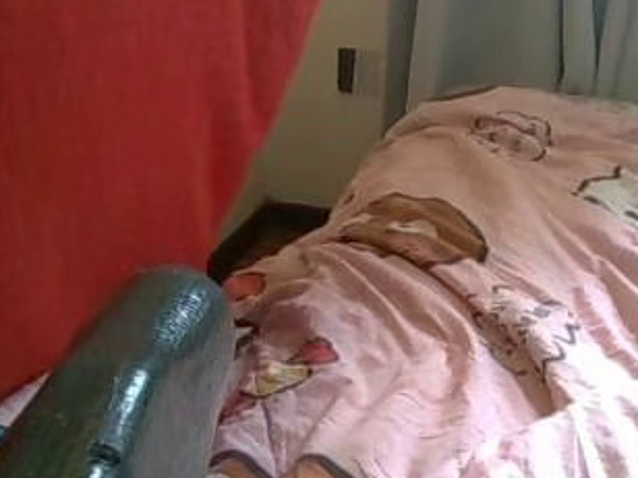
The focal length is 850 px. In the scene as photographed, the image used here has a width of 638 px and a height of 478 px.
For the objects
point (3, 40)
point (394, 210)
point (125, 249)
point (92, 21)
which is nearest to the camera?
point (3, 40)

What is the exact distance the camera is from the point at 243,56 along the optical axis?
589 mm

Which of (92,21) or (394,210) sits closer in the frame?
(92,21)

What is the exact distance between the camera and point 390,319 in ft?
2.498

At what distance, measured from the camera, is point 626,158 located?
110.5 cm

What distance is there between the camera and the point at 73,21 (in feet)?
1.365

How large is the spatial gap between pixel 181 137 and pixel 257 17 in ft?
0.329

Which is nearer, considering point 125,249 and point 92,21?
point 92,21

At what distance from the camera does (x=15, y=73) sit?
0.395 metres

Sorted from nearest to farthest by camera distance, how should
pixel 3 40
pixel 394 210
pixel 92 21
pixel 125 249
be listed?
pixel 3 40 < pixel 92 21 < pixel 125 249 < pixel 394 210

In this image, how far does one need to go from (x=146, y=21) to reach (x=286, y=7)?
16.4 cm

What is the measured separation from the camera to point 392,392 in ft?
2.148

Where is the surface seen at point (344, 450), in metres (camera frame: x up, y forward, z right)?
(-0.149, 0.584, 0.018)

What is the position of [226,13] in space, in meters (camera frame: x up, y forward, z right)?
(0.144, 0.545, -0.059)

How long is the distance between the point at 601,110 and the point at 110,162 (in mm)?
963

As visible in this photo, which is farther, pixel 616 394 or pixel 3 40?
pixel 616 394

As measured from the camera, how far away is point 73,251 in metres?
0.510

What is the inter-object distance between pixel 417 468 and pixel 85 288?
0.251 m

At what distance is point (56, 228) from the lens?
0.483 m

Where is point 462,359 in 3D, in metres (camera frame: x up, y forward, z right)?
(-0.103, 0.701, 0.122)

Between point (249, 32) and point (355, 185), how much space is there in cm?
55.0

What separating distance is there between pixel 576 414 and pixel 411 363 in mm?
160

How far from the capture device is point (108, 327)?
8.7 cm
